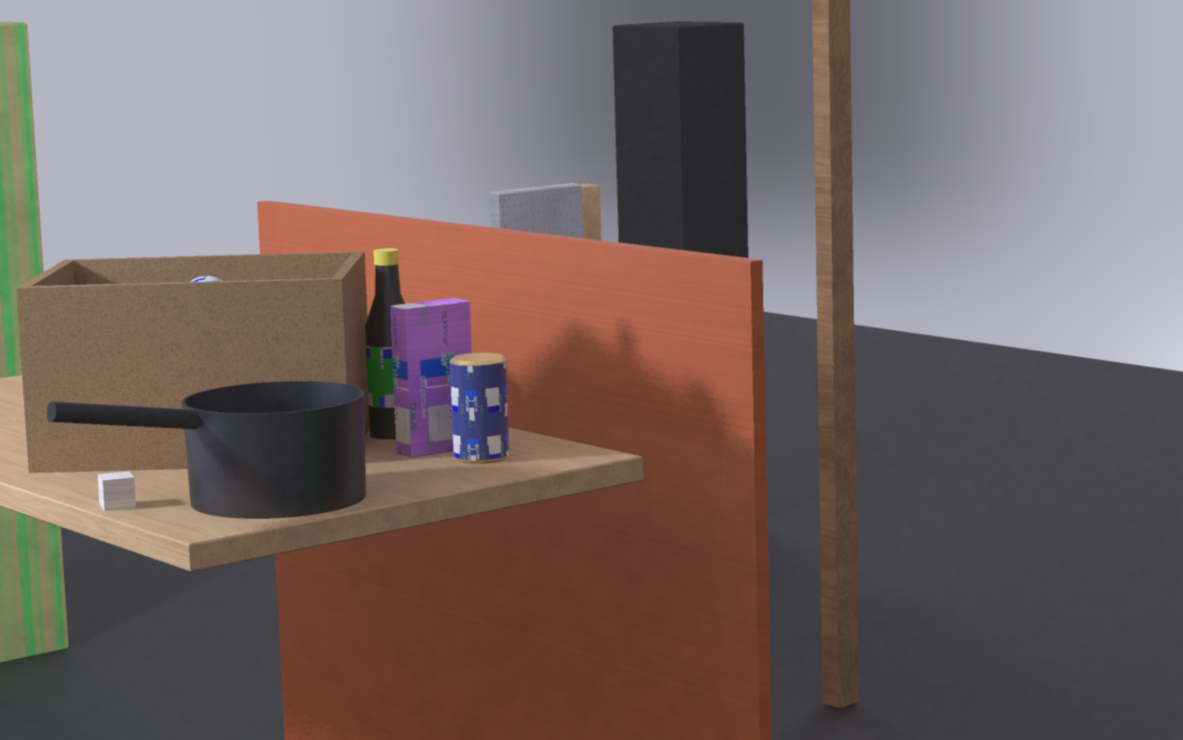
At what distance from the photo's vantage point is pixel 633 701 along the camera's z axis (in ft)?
11.148

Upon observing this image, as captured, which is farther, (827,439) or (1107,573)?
(1107,573)

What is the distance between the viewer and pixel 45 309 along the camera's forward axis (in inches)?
119.05

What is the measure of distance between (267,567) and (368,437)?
2478 millimetres

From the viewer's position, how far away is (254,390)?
2.948 meters

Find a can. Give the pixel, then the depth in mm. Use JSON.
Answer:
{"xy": [480, 408], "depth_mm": 3017}

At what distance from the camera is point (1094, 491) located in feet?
20.082

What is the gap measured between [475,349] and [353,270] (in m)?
0.465

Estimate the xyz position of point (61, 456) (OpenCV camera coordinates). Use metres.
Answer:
(-0.624, 0.102, 3.053)

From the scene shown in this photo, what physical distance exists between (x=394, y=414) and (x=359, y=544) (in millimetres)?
721

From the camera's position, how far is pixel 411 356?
120.49 inches

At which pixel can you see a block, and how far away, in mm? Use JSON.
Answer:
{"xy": [116, 491], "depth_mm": 2843}

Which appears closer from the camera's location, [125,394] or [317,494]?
[317,494]

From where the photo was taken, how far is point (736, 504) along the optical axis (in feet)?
10.450

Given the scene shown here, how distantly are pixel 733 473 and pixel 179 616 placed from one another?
2.327m

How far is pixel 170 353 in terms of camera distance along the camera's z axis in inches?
119.31

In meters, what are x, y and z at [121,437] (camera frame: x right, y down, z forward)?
(-0.552, 0.080, 3.048)

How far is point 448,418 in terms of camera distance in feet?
10.171

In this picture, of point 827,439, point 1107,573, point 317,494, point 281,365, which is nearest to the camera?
point 317,494
